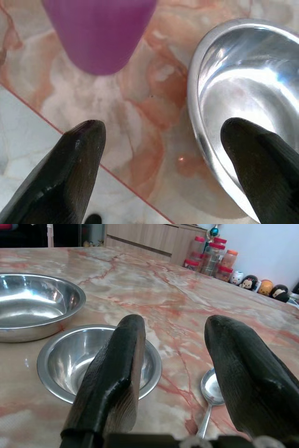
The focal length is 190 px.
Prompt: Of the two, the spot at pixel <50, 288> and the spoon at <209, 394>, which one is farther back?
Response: spot at pixel <50, 288>

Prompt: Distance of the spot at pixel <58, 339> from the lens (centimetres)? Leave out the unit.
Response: 19.8

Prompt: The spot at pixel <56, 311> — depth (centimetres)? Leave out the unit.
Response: 30.4

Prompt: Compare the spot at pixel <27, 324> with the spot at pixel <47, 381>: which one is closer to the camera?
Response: spot at pixel <47, 381>

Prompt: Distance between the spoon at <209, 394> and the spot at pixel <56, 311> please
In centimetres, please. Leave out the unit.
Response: 25.7

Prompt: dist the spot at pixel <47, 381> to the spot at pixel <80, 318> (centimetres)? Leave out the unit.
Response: 16.5

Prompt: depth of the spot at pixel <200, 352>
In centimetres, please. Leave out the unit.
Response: 30.3

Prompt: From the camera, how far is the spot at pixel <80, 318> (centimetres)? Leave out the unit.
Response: 30.5

